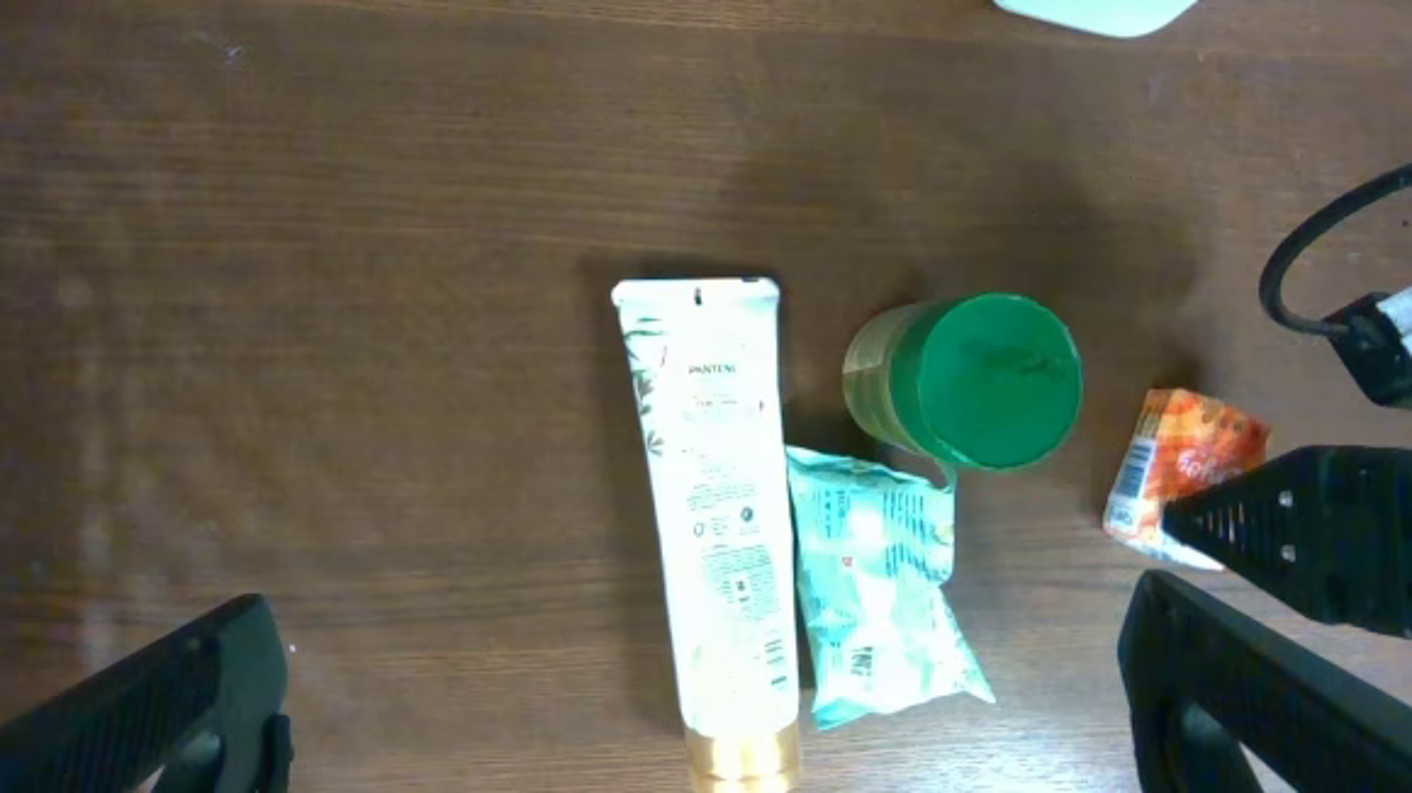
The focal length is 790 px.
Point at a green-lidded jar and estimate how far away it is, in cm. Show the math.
Location: (960, 366)
Edges: (962, 300), (962, 463)
Apparent span = 463 - 300 = 163 px
Physical span ≈ 6.0 cm
Distance = focal length · physical span / apparent span = 790 · 6.0 / 163 = 29.1 cm
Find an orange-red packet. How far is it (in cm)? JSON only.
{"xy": [1198, 441], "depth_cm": 36.8}
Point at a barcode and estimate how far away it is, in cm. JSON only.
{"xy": [1138, 460], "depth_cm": 37.9}
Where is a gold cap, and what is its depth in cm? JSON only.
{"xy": [760, 757], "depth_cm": 31.4}
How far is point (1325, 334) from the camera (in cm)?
32.0
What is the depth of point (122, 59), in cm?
33.2
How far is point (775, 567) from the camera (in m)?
0.335
